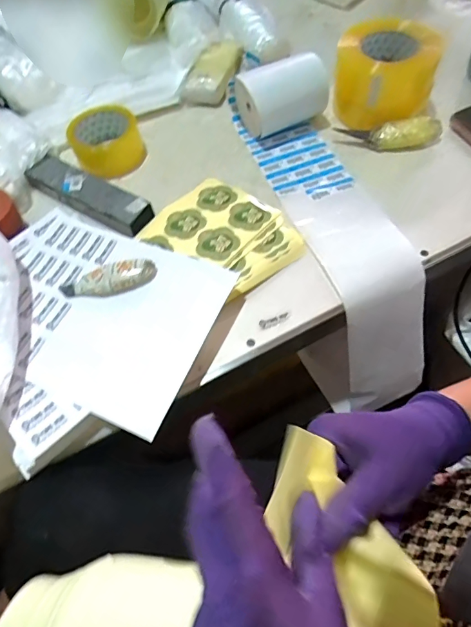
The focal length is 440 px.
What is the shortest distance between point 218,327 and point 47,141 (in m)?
0.40

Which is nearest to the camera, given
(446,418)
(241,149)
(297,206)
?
(446,418)

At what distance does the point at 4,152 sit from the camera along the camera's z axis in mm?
621

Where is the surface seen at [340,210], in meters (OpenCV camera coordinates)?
(0.136, -0.134, 0.570)

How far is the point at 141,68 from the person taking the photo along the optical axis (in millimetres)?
697

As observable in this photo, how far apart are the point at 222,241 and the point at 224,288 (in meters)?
0.08

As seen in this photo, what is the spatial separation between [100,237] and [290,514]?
40.0cm

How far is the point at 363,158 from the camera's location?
2.032ft

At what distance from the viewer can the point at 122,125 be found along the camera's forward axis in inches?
26.05

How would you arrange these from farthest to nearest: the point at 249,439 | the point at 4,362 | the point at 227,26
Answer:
the point at 249,439 > the point at 227,26 > the point at 4,362

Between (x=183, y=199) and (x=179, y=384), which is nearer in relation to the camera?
(x=179, y=384)

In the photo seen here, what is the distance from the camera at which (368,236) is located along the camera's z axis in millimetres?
542

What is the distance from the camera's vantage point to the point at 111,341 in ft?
1.55

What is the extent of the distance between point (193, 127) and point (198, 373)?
0.41 meters

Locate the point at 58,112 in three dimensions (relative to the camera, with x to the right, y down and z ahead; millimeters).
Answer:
(-265, -302, 659)

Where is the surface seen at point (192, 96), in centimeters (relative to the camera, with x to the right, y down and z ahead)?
(-6.8, -34.4, 69.6)

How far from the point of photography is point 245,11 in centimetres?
74.3

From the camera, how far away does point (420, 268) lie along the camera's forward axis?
20.83 inches

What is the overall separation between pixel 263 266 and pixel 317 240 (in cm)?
8.1

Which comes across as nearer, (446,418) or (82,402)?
(446,418)

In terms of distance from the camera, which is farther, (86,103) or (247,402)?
(247,402)

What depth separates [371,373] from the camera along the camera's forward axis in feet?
1.83

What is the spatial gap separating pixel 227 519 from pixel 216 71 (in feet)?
2.21
